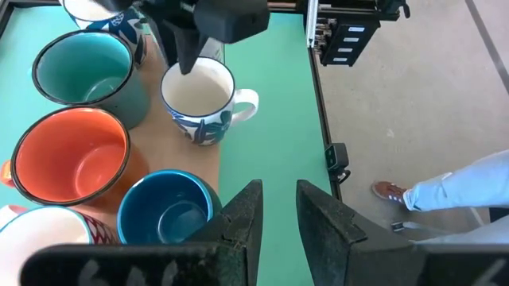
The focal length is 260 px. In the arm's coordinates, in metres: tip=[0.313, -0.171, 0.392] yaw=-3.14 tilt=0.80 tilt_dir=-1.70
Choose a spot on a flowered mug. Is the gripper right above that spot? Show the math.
Flowered mug: pixel (89, 14)
Where the gripper would land: (235, 249)
Gap right in the picture: about -0.206 m
Gap up in the picture: about 0.258 m
Picture right, in the arm's axes = (cos(yaw), sin(yaw)) = (cos(-3.14), sin(-3.14)) = (-1.000, -0.002)
Picture up, in the arm's axes = (-sin(yaw), cos(yaw)) = (0.002, -1.000)
Move = gap right * picture right + gap up * picture up = -0.206 * (-1.000, -0.002) + 0.258 * (0.002, -1.000) = (0.207, -0.258) m
New position = tip + move = (0.313, -0.171) + (0.207, -0.258) = (0.520, -0.429) m
Length of the move = sqrt(0.207^2 + (-0.258)^2) = 0.331 m
Lined up (within 0.02 m)? 0.331 >= 0.02, so no
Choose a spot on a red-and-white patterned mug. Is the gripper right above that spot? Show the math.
Red-and-white patterned mug: pixel (50, 226)
Where the gripper would land: (235, 249)
Gap right in the picture: about -0.181 m
Gap up in the picture: about 0.004 m
Picture right, in the arm's axes = (cos(yaw), sin(yaw)) = (cos(-3.14), sin(-3.14)) = (-1.000, -0.002)
Picture up, in the arm's axes = (-sin(yaw), cos(yaw)) = (0.002, -1.000)
Move = gap right * picture right + gap up * picture up = -0.181 * (-1.000, -0.002) + 0.004 * (0.002, -1.000) = (0.181, -0.004) m
New position = tip + move = (0.313, -0.171) + (0.181, -0.004) = (0.494, -0.175) m
Length of the move = sqrt(0.181^2 + (-0.004)^2) = 0.181 m
Lined up (within 0.02 m)? 0.181 >= 0.02, so no
